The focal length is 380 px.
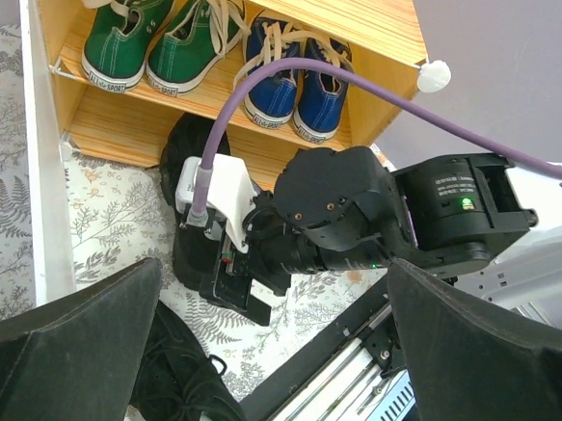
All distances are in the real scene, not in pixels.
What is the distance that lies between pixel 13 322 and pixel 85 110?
1.897 feet

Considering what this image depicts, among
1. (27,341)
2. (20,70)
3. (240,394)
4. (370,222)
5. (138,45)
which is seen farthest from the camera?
(20,70)

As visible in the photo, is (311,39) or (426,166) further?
(311,39)

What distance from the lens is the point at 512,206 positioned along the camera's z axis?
0.26 meters

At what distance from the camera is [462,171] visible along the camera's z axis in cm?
26.5

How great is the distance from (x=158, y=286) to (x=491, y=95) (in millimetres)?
728

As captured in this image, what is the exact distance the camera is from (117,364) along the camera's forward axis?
108mm

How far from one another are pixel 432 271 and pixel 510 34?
0.57 metres

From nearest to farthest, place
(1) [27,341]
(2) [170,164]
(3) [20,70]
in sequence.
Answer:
(1) [27,341]
(2) [170,164]
(3) [20,70]

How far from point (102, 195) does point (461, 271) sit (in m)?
0.48

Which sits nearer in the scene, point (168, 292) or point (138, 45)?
point (138, 45)

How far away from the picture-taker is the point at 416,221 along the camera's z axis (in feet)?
0.90

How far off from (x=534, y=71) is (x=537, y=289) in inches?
15.49

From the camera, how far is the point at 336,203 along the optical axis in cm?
22.5

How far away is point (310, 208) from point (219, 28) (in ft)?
1.26

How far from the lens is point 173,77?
0.46 metres

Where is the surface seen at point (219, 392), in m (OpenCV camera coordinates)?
(-0.066, 0.196, 0.396)

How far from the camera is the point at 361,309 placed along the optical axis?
2.030 ft

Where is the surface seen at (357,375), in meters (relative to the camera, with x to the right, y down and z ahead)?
(0.113, 0.246, 0.551)

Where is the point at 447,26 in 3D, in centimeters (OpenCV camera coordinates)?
(30.5, -33.7, 68.5)

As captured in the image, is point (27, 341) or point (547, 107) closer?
point (27, 341)

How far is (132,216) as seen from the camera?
1.776 feet

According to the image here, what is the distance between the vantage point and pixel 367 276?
64.9 centimetres
